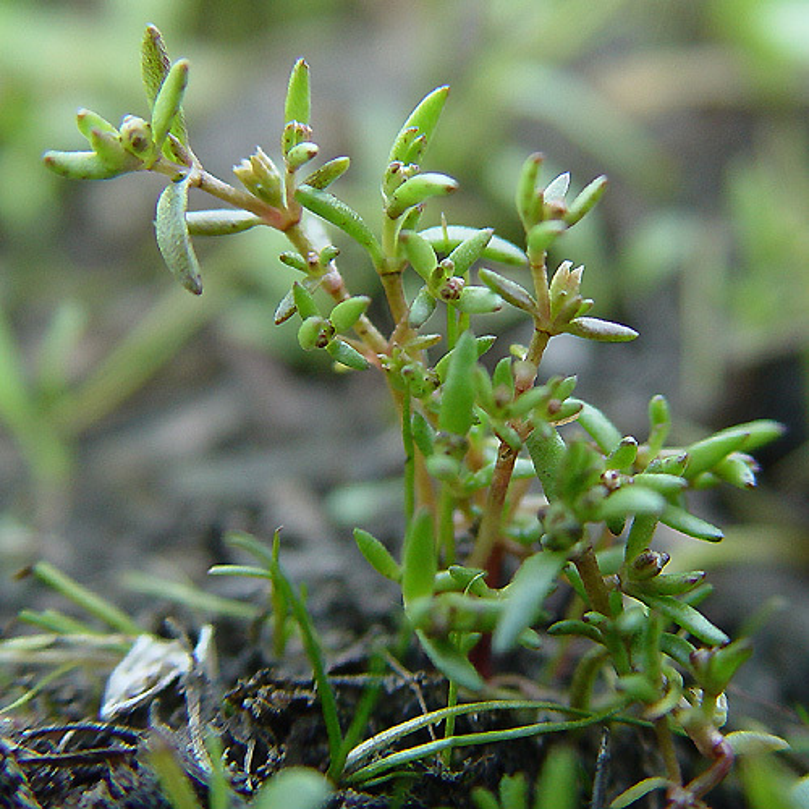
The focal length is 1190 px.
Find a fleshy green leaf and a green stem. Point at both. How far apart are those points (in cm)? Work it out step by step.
Fleshy green leaf: at (177, 235), depth ≈ 5.2 cm
Green stem: at (507, 460), depth ≈ 5.5 cm
Difference across the image ≈ 1.8 cm
Depth difference = 5.5 - 5.2 = 0.3 cm
Straight-line distance = √(difference across the image² + depth difference²) = √(1.8² + 0.3²) = 1.8 cm
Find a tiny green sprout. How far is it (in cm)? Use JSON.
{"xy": [466, 447], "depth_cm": 5.4}
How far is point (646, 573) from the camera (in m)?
0.054
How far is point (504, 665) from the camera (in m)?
0.068
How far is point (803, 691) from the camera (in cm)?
7.5
